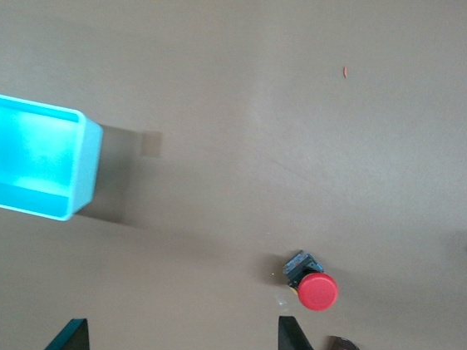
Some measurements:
| the red cap depth | 31.0 centimetres. |
| the red cap width estimate | 3.8 centimetres. |
